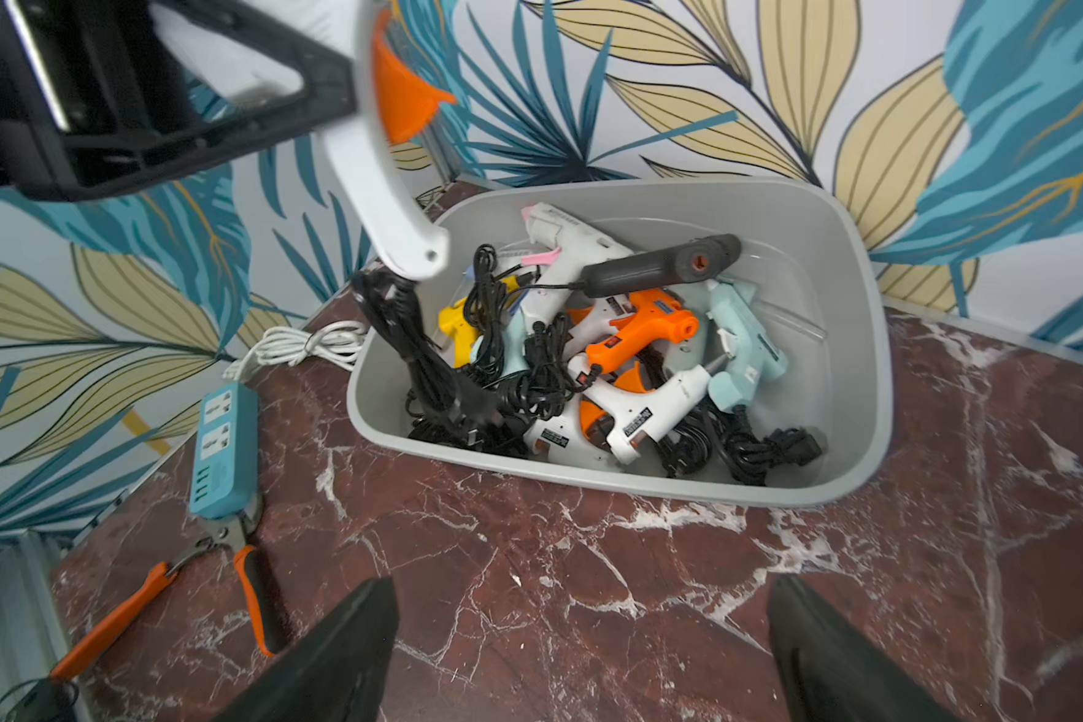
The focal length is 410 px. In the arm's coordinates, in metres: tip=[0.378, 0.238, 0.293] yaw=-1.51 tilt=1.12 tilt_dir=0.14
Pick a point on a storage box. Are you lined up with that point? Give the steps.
Storage box: at (875, 330)
Where the gripper would land if it went straight down: (641, 667)
Offset right in the picture ≈ 0.202 m
Offset up in the picture ≈ 0.195 m
Picture right, in the arm's axes = (cos(yaw), sin(yaw)) = (cos(-1.51), sin(-1.51)) = (0.061, -0.998)
Picture up, in the arm's axes = (-sin(yaw), cos(yaw)) = (0.998, 0.061)
Move = offset right * picture right + offset up * picture up = 0.202 * (0.061, -0.998) + 0.195 * (0.998, 0.061) = (0.207, -0.190) m
Goal = tip + move = (0.378, 0.238) + (0.207, -0.190) = (0.585, 0.048) m
Distance to move = sqrt(0.207^2 + (-0.190)^2) = 0.281 m
Lined up (within 0.02 m)? 0.281 >= 0.02, so no
